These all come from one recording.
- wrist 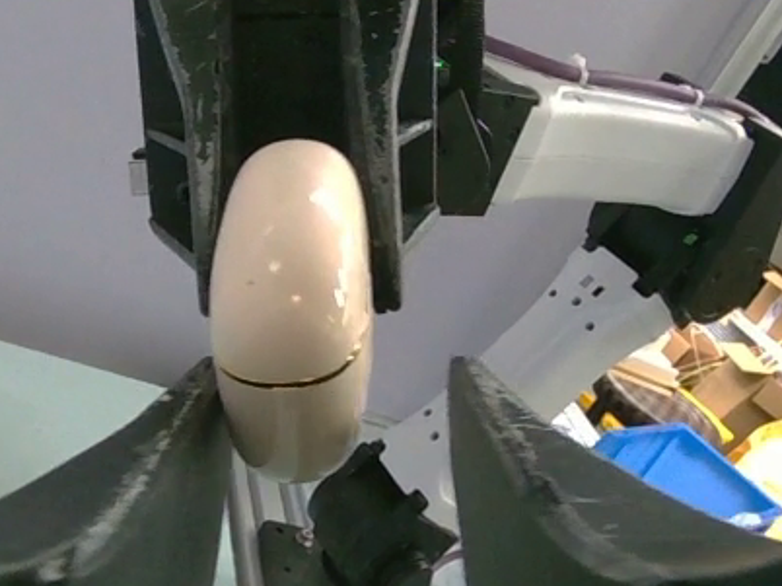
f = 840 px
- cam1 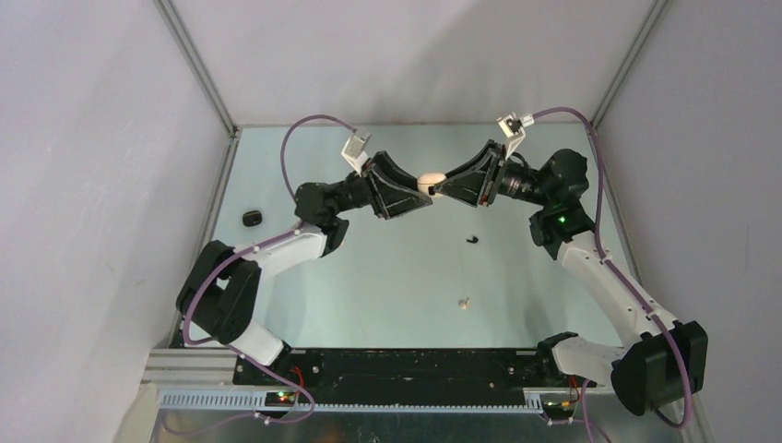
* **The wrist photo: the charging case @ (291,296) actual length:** 5 centimetres
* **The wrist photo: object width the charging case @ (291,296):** 2 centimetres
